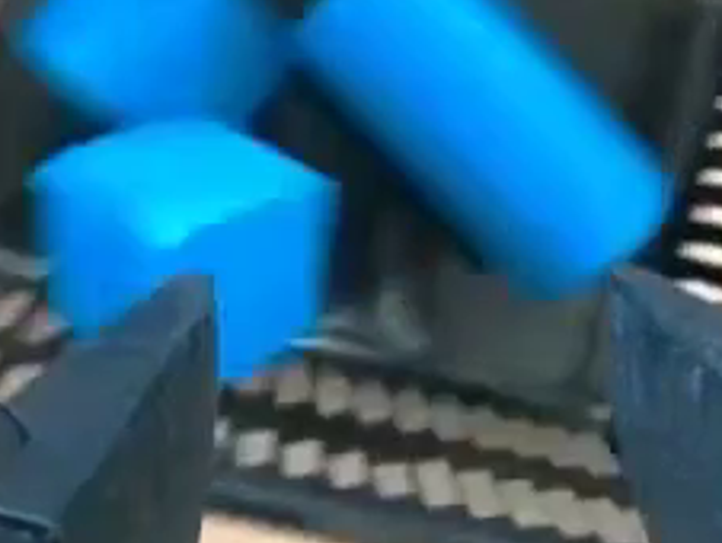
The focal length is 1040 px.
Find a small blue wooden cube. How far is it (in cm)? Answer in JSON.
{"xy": [170, 199], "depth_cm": 13.0}
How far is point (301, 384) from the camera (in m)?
0.17
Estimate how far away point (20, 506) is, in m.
0.06
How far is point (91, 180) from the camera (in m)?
0.14
